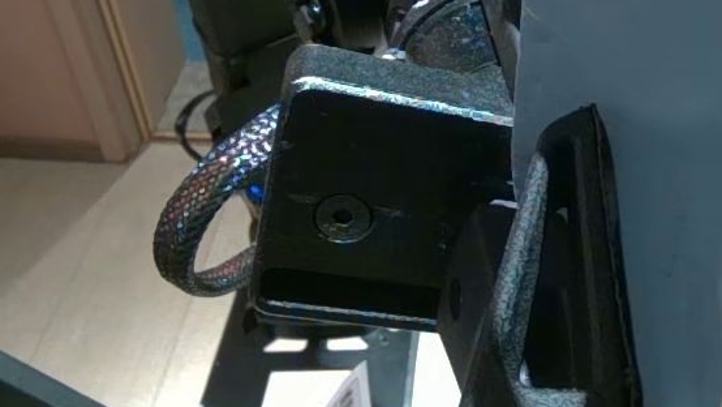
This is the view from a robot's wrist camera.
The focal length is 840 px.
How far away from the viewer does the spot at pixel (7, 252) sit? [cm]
around 158.4 cm
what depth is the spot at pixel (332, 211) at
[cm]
around 14.9 cm
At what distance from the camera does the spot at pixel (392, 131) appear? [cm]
around 14.1 cm
